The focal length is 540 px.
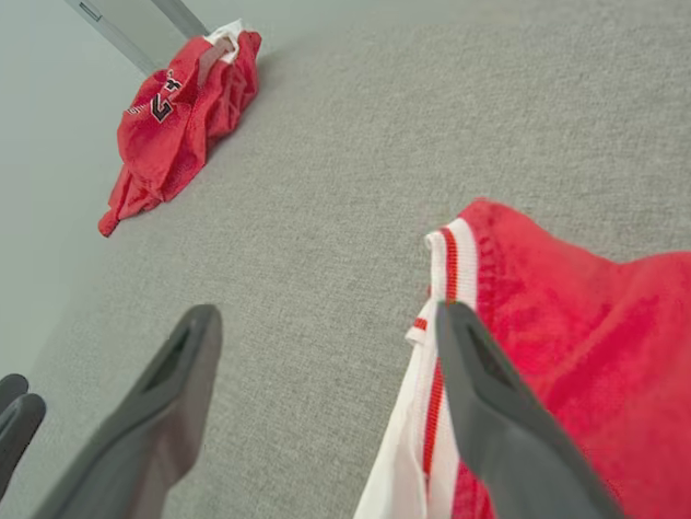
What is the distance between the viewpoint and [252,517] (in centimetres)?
22.2

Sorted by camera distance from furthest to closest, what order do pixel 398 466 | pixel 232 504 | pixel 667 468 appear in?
pixel 232 504 → pixel 398 466 → pixel 667 468

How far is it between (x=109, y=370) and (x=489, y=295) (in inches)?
11.43

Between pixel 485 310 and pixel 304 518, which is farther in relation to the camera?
pixel 304 518

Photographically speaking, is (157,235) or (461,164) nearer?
(461,164)

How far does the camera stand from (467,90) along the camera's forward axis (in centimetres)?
28.0

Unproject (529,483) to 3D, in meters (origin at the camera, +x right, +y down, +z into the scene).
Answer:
(0.024, 0.030, 0.072)

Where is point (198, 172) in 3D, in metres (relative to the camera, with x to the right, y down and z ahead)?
(-0.122, -0.072, 0.445)

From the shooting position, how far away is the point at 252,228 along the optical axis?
1.105 feet

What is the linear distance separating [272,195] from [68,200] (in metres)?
0.668

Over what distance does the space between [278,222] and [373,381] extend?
0.137 meters

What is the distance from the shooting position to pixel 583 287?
160 millimetres

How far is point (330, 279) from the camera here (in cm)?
26.4

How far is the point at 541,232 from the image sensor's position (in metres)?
0.177

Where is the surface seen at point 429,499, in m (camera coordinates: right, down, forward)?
(0.023, 0.066, 0.148)

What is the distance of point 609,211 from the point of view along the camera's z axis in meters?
0.194

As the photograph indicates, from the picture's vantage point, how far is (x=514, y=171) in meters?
0.230

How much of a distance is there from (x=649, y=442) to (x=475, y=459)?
6.4 centimetres

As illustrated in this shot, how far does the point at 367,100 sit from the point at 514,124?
0.116 metres

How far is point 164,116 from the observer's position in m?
0.455

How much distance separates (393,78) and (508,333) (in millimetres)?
217

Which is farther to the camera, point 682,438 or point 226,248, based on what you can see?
point 226,248

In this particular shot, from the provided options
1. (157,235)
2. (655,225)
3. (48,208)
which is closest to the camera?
(655,225)
